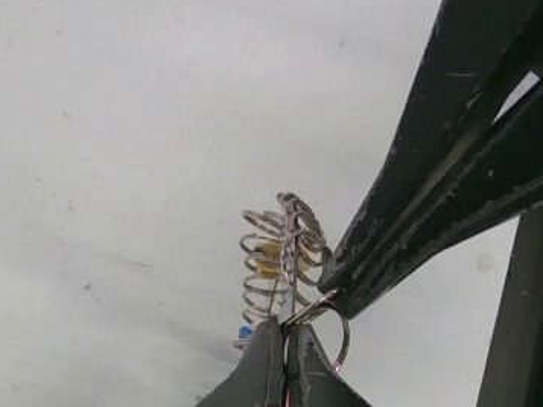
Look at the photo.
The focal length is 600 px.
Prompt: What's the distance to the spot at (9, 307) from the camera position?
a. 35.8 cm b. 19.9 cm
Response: a.

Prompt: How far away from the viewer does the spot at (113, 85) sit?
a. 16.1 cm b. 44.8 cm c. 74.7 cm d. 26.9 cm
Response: b.

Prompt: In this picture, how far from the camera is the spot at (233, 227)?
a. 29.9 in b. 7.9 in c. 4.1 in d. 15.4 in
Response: d.

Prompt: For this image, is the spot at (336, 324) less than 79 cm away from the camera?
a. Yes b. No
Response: a.

